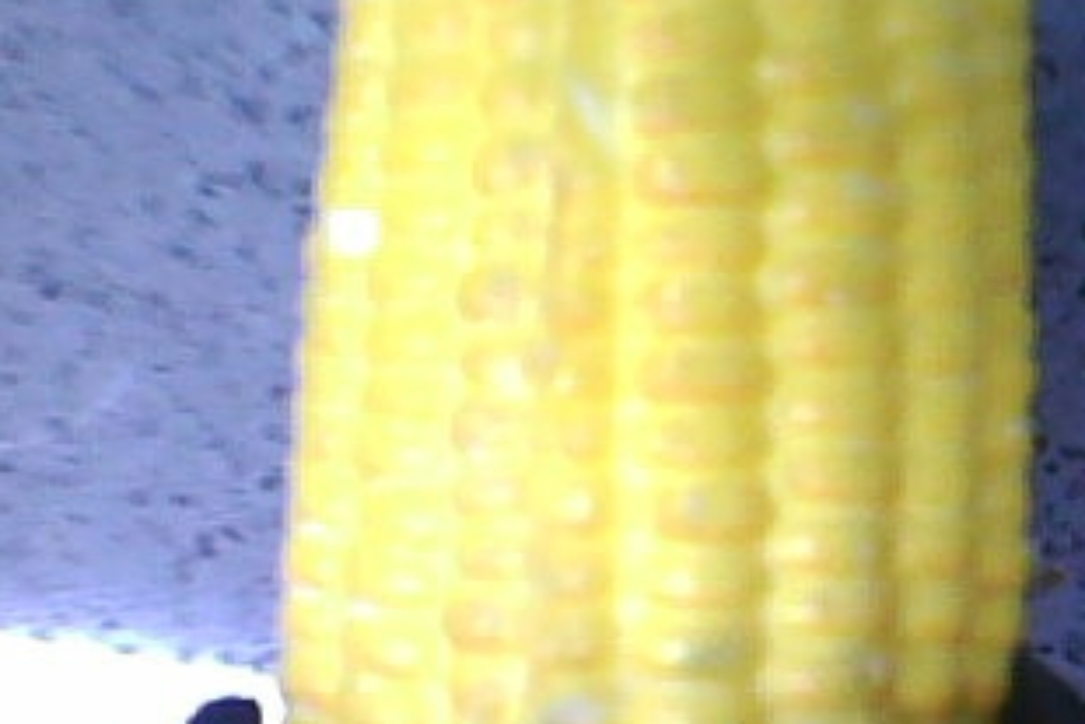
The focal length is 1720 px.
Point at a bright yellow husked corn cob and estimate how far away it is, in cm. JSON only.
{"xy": [656, 550], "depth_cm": 9.4}
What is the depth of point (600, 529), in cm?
9.4
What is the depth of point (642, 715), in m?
0.093
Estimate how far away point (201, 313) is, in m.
0.202
